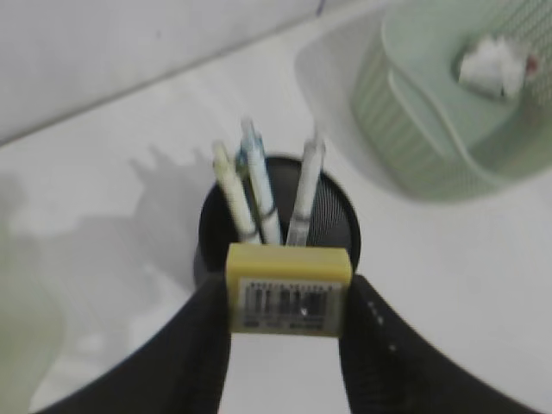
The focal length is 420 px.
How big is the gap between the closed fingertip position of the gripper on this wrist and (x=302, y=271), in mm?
20

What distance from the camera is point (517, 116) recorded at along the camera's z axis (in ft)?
1.324

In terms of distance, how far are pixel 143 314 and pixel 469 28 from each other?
15.01 inches

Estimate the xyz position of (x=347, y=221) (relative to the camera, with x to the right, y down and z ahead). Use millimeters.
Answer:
(37, 16, 224)

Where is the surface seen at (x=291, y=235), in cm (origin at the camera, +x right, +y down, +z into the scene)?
(0.8, 2.4, 23.0)

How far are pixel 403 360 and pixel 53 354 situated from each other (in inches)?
9.77

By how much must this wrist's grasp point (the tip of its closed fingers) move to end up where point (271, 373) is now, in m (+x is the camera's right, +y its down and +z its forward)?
(-0.006, 0.084, 0.161)

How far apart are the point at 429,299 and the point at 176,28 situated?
0.272 metres

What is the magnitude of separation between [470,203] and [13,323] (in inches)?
13.55

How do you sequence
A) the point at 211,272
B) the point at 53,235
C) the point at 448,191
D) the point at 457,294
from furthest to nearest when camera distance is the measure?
the point at 457,294 → the point at 448,191 → the point at 53,235 → the point at 211,272

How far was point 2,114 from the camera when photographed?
0.273 metres

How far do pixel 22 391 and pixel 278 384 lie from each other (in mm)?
152

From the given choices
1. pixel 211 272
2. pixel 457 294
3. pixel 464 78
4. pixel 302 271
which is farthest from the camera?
pixel 464 78

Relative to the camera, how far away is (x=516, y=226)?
36.2cm

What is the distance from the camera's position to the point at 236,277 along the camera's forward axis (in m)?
0.108

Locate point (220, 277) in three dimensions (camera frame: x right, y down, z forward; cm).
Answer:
(-1.5, 2.3, 11.3)

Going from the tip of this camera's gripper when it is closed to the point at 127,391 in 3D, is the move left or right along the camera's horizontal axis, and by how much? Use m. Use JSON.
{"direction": "left", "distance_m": 0.026}

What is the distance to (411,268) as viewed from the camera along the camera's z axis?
1.078 ft

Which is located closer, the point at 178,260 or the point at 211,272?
the point at 211,272

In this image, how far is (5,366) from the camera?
24.8 centimetres

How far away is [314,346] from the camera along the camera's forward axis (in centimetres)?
29.3

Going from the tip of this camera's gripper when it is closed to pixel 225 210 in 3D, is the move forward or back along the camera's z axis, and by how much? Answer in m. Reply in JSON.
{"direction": "forward", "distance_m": 0.099}

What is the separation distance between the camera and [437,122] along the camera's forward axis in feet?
0.892

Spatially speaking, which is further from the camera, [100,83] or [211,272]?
[100,83]

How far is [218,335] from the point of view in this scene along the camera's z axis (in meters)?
0.098

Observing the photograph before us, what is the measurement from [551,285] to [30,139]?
0.415m

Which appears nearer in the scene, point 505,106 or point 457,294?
point 457,294
